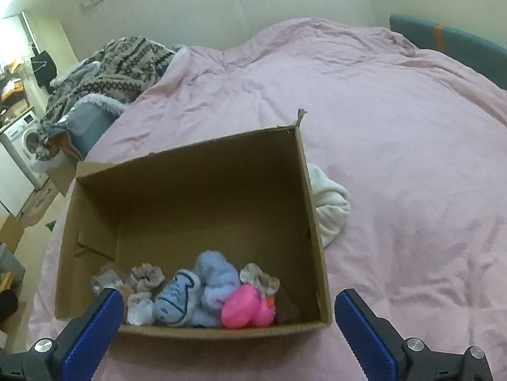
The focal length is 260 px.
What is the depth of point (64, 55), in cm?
237.9
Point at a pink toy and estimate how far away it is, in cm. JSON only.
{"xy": [243, 308], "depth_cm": 21.5}
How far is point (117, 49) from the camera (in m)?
0.86
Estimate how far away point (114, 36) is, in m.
1.29
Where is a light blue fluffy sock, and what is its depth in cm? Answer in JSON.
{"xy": [218, 276], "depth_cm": 25.1}
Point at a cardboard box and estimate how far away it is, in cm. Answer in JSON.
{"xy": [236, 196], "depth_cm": 33.9}
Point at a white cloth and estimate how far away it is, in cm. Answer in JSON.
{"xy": [333, 207], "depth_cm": 30.3}
